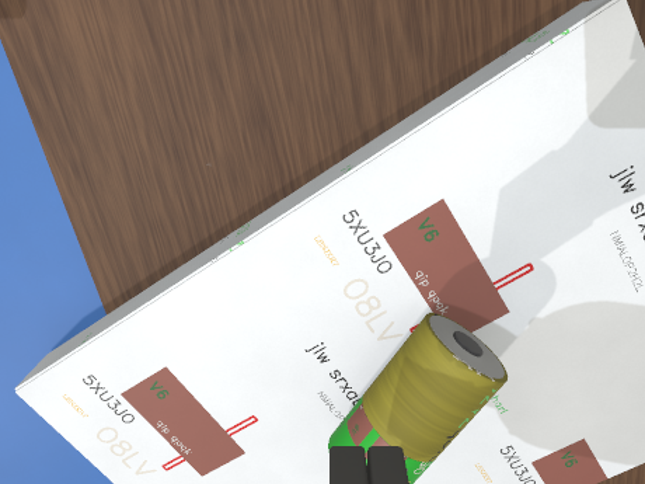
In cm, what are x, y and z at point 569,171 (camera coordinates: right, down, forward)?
(7.9, -2.2, 16.1)

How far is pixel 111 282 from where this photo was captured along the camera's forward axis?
0.671 ft

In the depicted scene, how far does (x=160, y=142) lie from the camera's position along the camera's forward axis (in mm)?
185

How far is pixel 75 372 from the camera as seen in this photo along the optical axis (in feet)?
0.623

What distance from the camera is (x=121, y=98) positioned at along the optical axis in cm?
18.0

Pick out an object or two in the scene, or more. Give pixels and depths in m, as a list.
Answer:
- battery (424, 394): 0.155 m
- book (397, 232): 0.169 m

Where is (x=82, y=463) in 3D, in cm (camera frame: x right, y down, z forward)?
(-11.7, 10.8, 24.0)

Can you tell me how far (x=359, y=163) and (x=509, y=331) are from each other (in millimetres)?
83

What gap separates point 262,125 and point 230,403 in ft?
0.350

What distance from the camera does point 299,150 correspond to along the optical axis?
0.185 meters

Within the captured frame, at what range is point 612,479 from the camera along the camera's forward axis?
237 mm

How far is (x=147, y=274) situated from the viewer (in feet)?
0.666

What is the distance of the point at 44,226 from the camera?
0.198 meters
